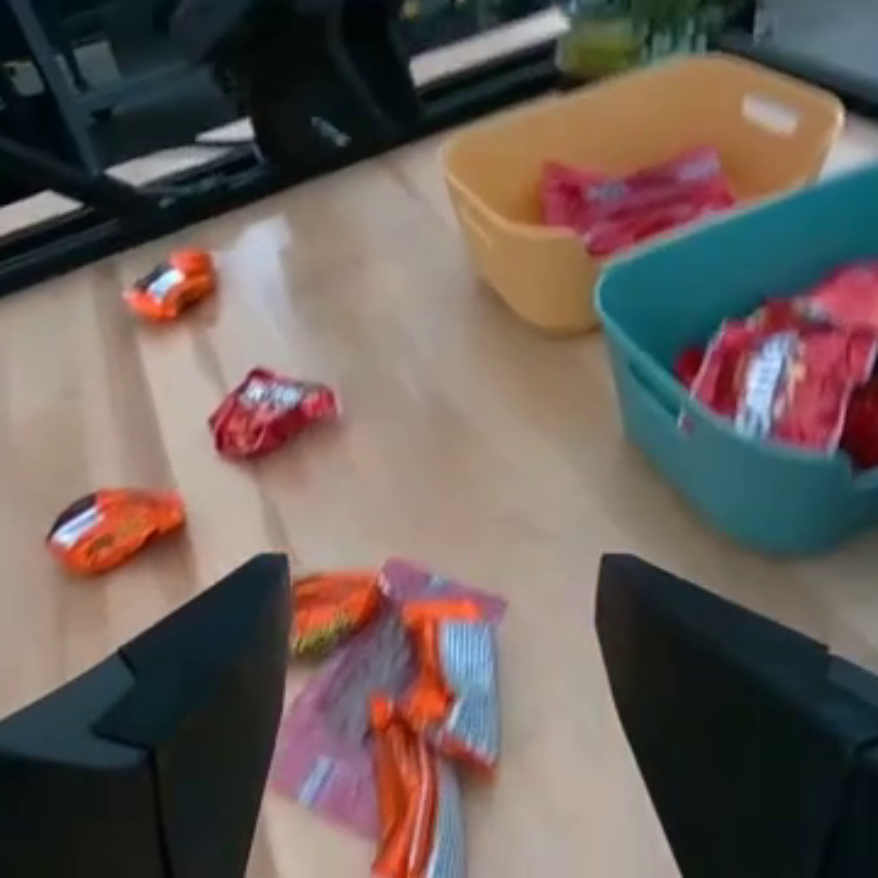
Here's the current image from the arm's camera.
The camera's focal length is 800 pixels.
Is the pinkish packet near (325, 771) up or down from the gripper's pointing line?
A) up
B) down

B

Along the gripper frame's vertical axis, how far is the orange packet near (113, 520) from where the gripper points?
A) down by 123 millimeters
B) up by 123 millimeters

A

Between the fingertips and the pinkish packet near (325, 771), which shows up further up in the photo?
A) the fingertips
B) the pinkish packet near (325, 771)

A

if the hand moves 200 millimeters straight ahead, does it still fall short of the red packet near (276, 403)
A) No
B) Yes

B

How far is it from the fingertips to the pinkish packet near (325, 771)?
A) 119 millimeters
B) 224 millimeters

B

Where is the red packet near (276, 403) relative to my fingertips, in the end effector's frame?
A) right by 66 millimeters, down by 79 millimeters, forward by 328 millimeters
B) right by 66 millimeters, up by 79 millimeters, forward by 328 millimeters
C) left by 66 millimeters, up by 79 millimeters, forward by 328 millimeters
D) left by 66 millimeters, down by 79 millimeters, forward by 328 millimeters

D

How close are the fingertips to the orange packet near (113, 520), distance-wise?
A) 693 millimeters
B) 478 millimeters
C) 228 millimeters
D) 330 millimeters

D

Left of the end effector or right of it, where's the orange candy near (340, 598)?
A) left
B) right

A

